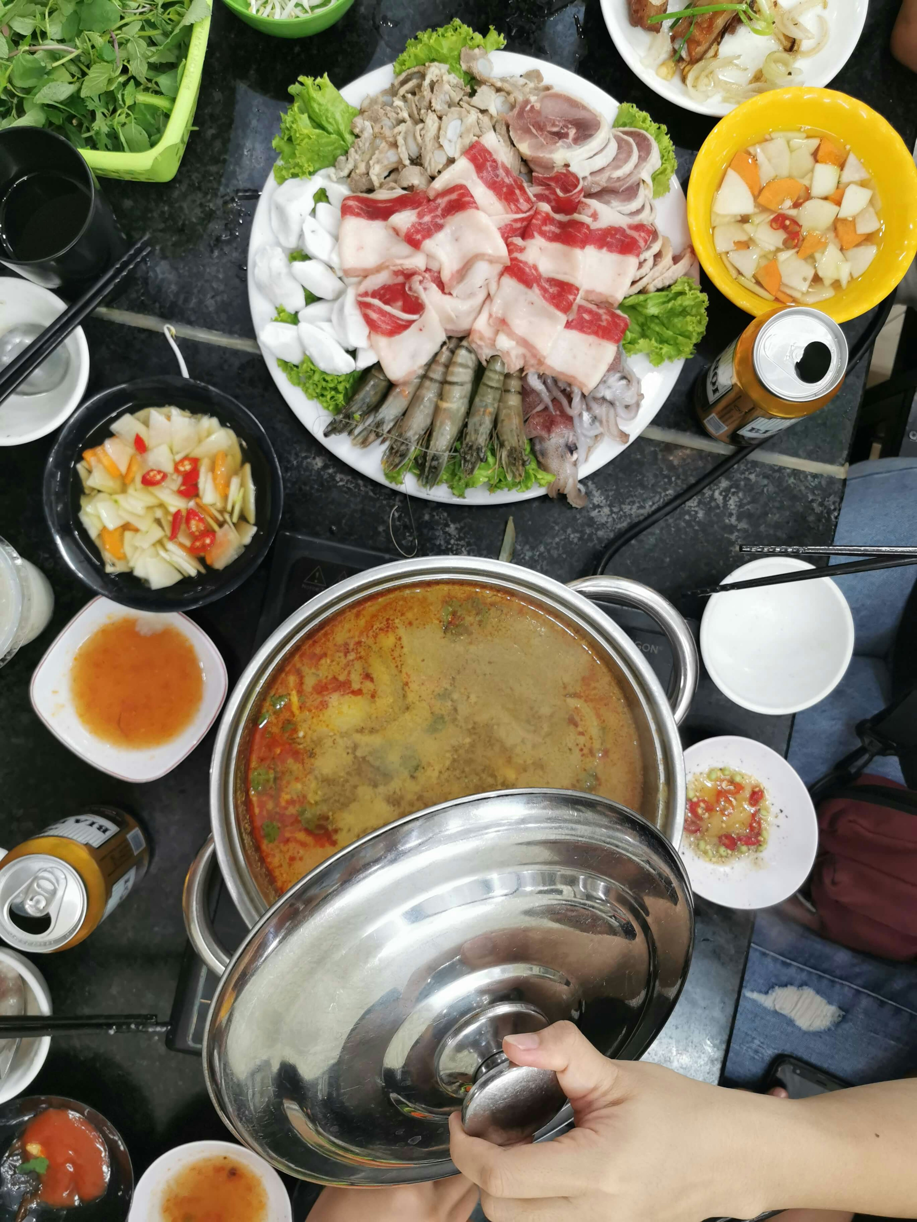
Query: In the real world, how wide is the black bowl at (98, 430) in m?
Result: 0.156
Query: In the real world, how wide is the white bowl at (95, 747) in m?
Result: 0.130
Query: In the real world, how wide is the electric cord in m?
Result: 0.008
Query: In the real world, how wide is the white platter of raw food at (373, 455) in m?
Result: 0.314
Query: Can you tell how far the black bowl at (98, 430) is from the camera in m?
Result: 0.608
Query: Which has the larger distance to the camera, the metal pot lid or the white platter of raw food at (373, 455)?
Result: white platter of raw food
